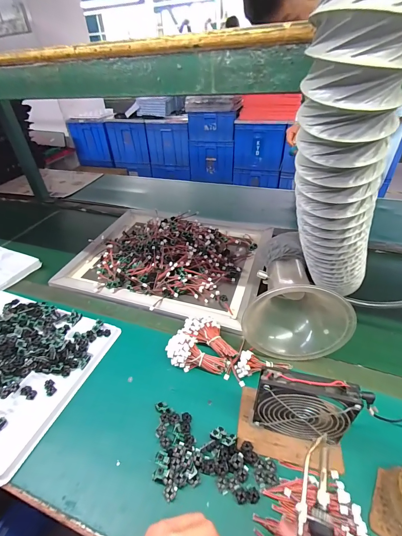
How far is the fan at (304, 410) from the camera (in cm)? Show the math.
Endpoints: (256, 390), (359, 413)
Real size ≈ 14.4 cm
Size in the image = √((359 - 256)² + (413 - 390)²) = 106 px
Focal length ≈ 270 px
Depth = focal length · real size / size in the image = 270 · 14.4 / 106 = 36.7 cm
